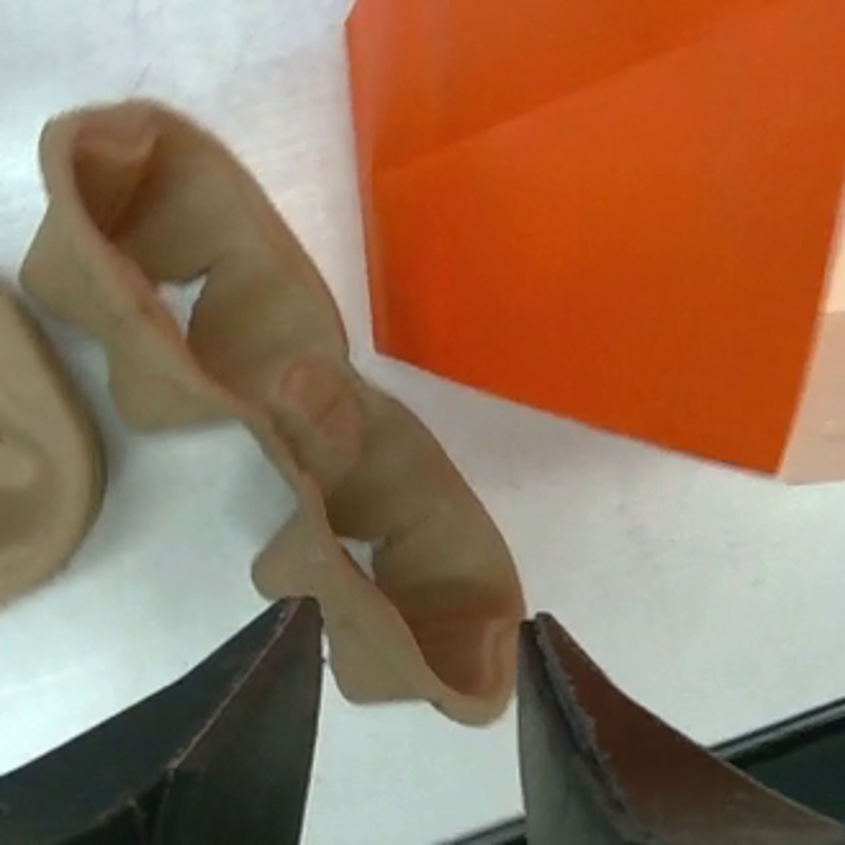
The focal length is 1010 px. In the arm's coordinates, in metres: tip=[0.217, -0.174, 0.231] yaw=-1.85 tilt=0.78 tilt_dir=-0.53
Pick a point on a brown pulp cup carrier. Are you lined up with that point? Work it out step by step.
Brown pulp cup carrier: at (155, 204)
Going straight down, the gripper lands at: (317, 505)
Offset right in the image ≈ -0.046 m
Offset up in the image ≈ 0.090 m
Image right, in the arm's axes = (cos(yaw), sin(yaw)) = (cos(-1.85), sin(-1.85)) = (-0.276, -0.961)
Image up, in the arm's axes = (-sin(yaw), cos(yaw)) = (0.961, -0.276)
Move = offset right · image right + offset up · image up = -0.046 · (-0.276, -0.961) + 0.090 · (0.961, -0.276) = (0.099, 0.019) m
New position = tip + move = (0.217, -0.174) + (0.099, 0.019) = (0.316, -0.155) m
Distance to move = √(0.099² + 0.019²) = 0.101 m
Lined up (within 0.02 m)? 0.101 ≥ 0.02, so no
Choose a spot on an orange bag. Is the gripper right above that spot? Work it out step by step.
Orange bag: at (612, 75)
Going straight down, the gripper lands at: (317, 505)
Offset right in the image ≈ 0.030 m
Offset up in the image ≈ 0.081 m
Image right, in the arm's axes = (cos(yaw), sin(yaw)) = (cos(-1.85), sin(-1.85)) = (-0.276, -0.961)
Image up, in the arm's axes = (-sin(yaw), cos(yaw)) = (0.961, -0.276)
Move = offset right · image right + offset up · image up = 0.030 · (-0.276, -0.961) + 0.081 · (0.961, -0.276) = (0.070, -0.051) m
New position = tip + move = (0.217, -0.174) + (0.070, -0.051) = (0.287, -0.225) m
Distance to move = √(0.070² + (-0.051)²) = 0.087 m
Lined up (within 0.02 m)? 0.087 ≥ 0.02, so no
